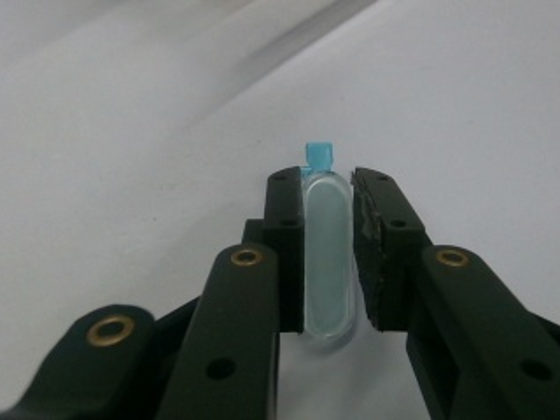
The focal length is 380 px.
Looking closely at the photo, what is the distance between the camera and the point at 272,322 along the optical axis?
6.1 centimetres

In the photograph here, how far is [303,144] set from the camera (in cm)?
13.6

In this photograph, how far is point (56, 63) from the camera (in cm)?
15.9

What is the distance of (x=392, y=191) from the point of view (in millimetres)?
96

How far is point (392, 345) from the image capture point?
0.347ft

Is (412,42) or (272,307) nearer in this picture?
(272,307)

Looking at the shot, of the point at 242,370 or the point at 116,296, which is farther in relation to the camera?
the point at 116,296

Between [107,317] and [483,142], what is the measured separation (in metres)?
0.129

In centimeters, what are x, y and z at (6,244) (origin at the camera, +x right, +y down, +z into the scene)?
(-8.8, 1.1, 12.7)

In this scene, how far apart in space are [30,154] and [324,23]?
0.125 meters

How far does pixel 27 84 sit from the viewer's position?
0.509 ft

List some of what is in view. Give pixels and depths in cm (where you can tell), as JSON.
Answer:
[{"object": "white table", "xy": [545, 132], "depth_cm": 13.2}, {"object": "clear blue-capped vial", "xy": [328, 263]}]

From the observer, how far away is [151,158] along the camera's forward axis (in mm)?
137

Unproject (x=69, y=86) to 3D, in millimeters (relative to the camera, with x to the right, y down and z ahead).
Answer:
(-82, -48, 153)

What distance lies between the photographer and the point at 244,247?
0.081 metres

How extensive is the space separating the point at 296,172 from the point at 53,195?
0.280 ft
